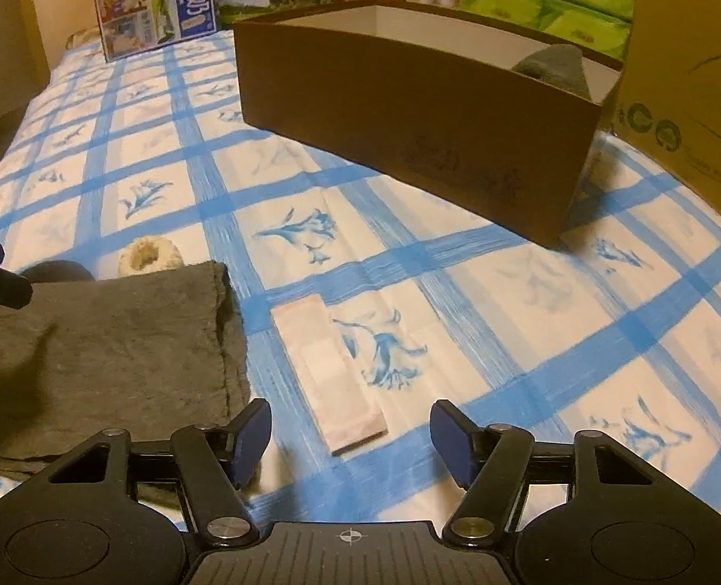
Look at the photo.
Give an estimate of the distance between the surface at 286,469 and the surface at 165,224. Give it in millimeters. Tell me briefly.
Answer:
Around 215 millimeters.
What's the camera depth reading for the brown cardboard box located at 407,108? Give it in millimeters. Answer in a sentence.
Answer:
Its depth is about 289 millimeters.
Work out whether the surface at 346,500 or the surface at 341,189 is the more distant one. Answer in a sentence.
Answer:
It would be the surface at 341,189.
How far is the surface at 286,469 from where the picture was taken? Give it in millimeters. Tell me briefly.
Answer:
Depth: 176 millimeters.
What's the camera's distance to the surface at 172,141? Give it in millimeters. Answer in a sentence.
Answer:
It's 395 millimeters away.
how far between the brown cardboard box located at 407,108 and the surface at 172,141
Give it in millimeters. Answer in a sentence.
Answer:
I get 260 millimeters.
